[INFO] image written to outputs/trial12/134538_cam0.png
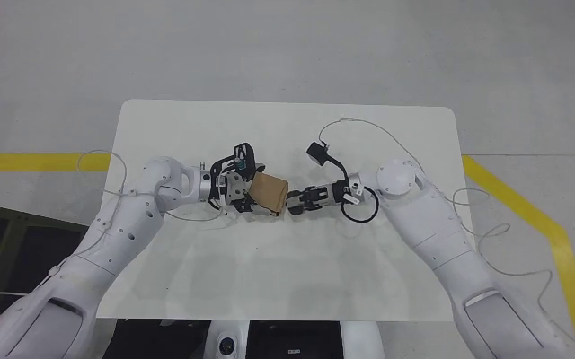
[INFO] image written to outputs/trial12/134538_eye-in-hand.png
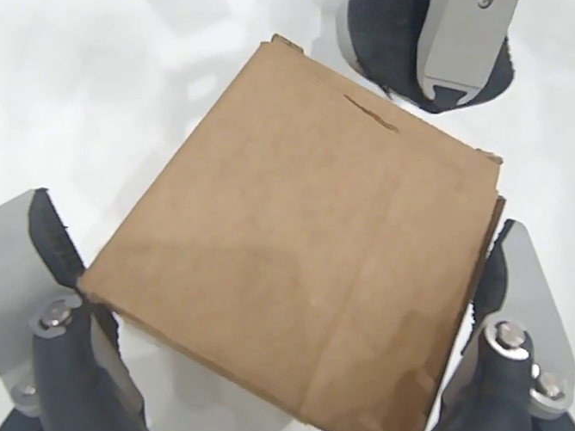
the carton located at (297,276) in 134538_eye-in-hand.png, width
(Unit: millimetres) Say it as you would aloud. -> eighty-one millimetres
